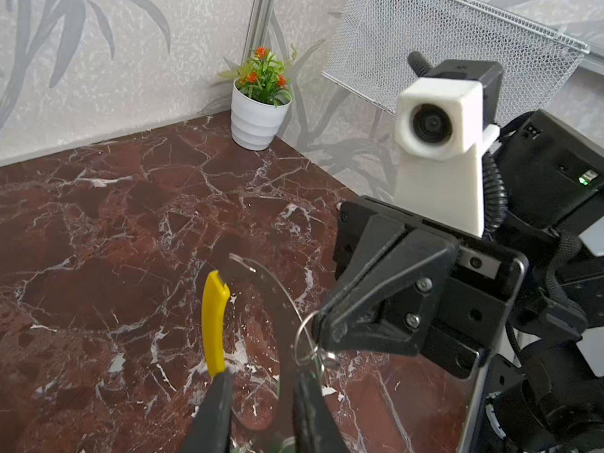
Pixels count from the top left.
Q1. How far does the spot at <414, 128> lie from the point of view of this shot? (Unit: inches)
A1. 6.7 inches

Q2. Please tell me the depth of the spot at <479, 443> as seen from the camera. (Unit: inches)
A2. 17.2 inches

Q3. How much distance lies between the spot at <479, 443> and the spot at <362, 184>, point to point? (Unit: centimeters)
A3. 49.3 centimeters

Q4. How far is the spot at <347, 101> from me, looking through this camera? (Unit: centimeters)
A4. 74.8 centimeters

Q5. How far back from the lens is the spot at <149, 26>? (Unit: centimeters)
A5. 56.9 centimeters

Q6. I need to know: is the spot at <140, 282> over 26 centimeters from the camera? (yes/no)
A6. yes

